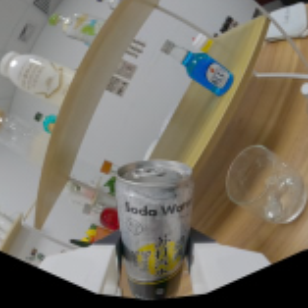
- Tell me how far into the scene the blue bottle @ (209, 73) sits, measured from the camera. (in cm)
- approximately 18.3 cm
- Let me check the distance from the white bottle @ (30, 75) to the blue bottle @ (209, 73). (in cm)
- approximately 22.1 cm
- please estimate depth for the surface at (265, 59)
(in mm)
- approximately 344 mm
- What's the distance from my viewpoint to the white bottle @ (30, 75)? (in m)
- approximately 0.153 m
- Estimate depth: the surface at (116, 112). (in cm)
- approximately 193.7 cm
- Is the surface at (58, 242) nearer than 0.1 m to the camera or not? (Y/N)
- N
